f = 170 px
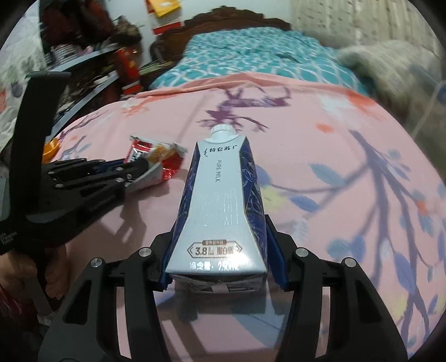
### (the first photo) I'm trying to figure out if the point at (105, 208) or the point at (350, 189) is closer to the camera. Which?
point at (105, 208)

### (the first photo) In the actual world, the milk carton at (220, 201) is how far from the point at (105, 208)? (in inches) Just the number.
3.1

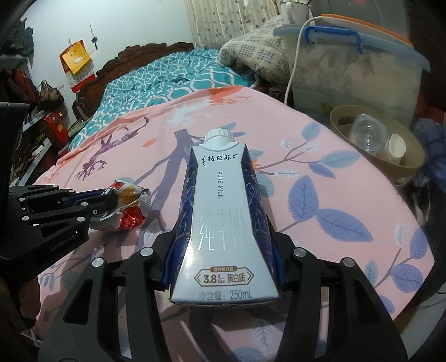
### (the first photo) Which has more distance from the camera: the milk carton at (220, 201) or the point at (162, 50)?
point at (162, 50)

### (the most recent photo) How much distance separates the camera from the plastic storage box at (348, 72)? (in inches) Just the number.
10.5

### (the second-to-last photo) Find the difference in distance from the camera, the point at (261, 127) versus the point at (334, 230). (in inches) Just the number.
4.8

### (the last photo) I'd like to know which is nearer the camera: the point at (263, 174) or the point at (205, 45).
point at (263, 174)

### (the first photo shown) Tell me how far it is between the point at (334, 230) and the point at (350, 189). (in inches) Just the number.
2.3

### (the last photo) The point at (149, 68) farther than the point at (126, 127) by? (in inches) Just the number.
46.2

